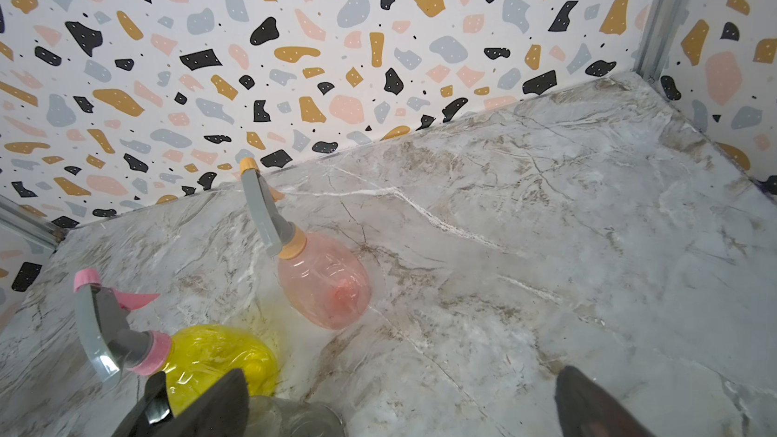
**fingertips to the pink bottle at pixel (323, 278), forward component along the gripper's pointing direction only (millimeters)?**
About 191 mm.

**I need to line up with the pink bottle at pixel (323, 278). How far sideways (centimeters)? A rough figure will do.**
About 8 cm left, I think.

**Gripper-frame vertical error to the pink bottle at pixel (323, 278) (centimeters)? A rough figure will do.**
It's 12 cm down.

